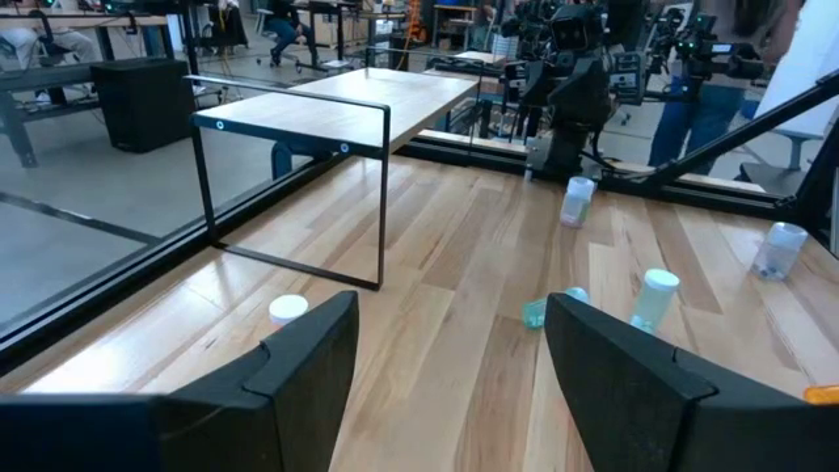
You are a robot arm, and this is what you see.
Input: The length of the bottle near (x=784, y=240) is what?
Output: 6.8 centimetres
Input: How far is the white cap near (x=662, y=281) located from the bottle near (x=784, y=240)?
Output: 23.8 centimetres
